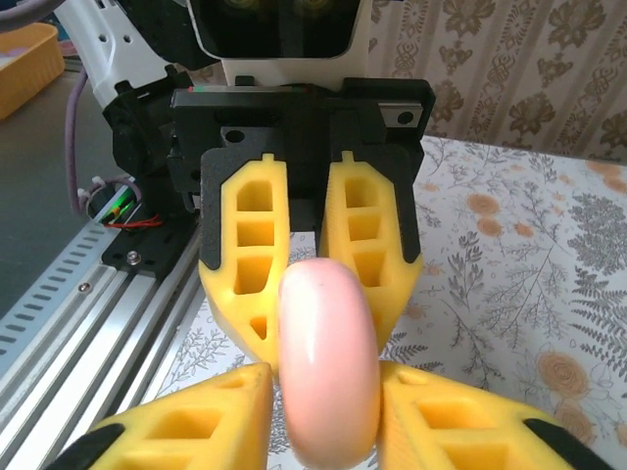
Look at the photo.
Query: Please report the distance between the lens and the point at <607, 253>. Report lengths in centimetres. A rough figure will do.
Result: 42 centimetres
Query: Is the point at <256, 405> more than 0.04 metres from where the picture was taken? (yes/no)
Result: yes
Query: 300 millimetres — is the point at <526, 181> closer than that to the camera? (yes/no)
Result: no
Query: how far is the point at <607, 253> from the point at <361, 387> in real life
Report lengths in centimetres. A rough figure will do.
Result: 47 centimetres
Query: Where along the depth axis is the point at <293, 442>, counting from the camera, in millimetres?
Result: 77 millimetres
